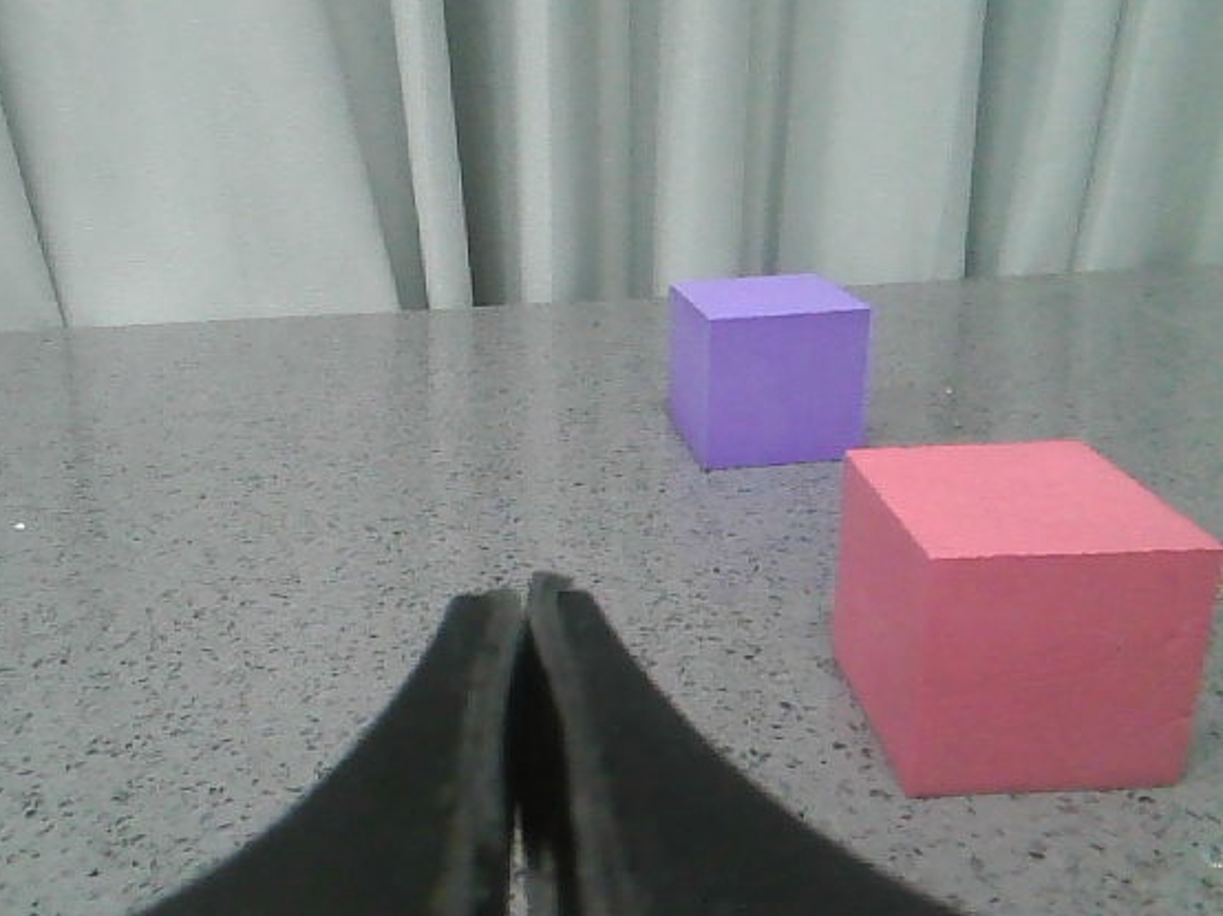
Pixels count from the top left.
A rangefinder aimed at the purple cube at pixel (x=769, y=352) accidentally measured the pink cube at pixel (x=1025, y=599) instead. Is the resulting reading for the purple cube at pixel (x=769, y=352) too low or too high?
(A) too low
(B) too high
Answer:
A
Treating the picture as a map oriented with north at the top, which is further south: the pink cube at pixel (x=1025, y=599) or the purple cube at pixel (x=769, y=352)?
(A) the pink cube
(B) the purple cube
Answer:
A
If a scanner moves across this frame left to right, which of the pink cube at pixel (x=1025, y=599) or the purple cube at pixel (x=769, y=352) gets scanned earlier?
(A) the pink cube
(B) the purple cube
Answer:
B
Suppose the photo is turned upside down. Does the pink cube at pixel (x=1025, y=599) end up nearer the bottom than the purple cube at pixel (x=769, y=352)?
(A) yes
(B) no
Answer:
B
